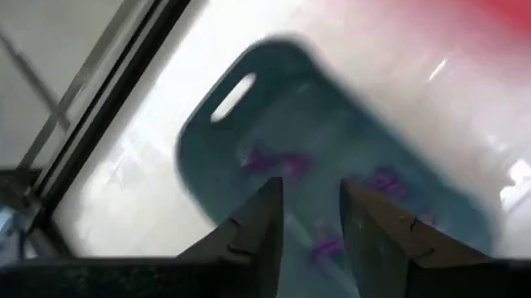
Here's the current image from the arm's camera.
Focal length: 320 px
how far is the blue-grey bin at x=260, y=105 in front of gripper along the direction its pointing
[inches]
4.4 inches along the approach axis.
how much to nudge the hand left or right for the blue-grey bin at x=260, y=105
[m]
Roughly 0.026 metres to the left for the blue-grey bin at x=260, y=105.
